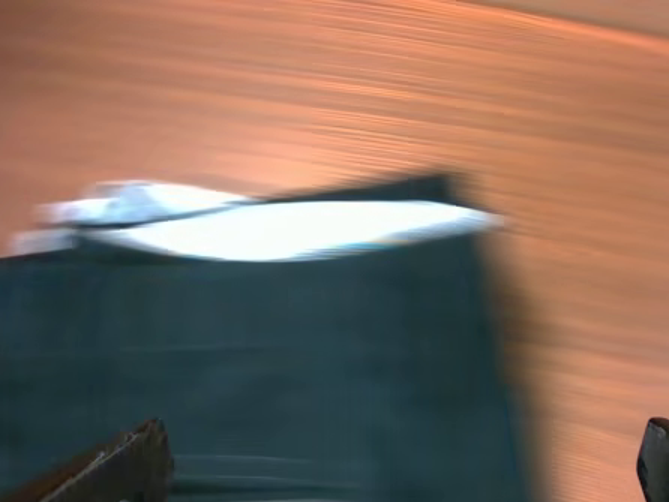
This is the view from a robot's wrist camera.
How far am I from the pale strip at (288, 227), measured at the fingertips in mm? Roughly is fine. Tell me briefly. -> I estimate 245 mm.
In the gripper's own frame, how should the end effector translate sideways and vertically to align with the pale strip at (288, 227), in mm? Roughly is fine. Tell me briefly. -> Move 78 mm to the left and 42 mm down.
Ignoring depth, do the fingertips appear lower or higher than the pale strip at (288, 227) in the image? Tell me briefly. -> In the image, the fingertips appear lower than the pale strip at (288, 227).
